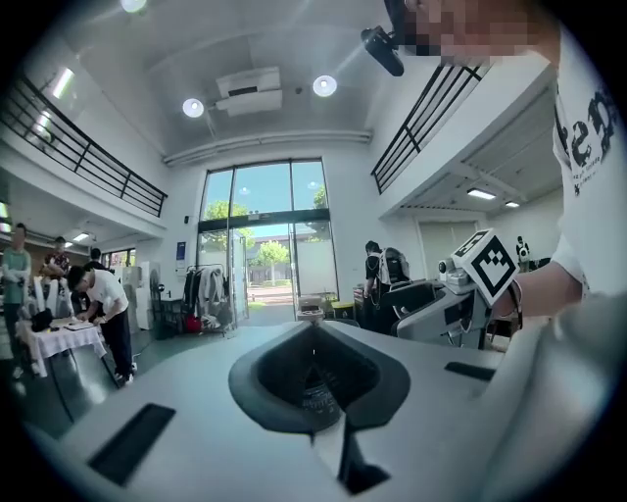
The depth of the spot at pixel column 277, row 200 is four hundred thirty-seven centimetres.
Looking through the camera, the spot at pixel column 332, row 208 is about four hundred twenty-two centimetres away.
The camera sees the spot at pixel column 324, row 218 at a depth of four hundred twenty-five centimetres.
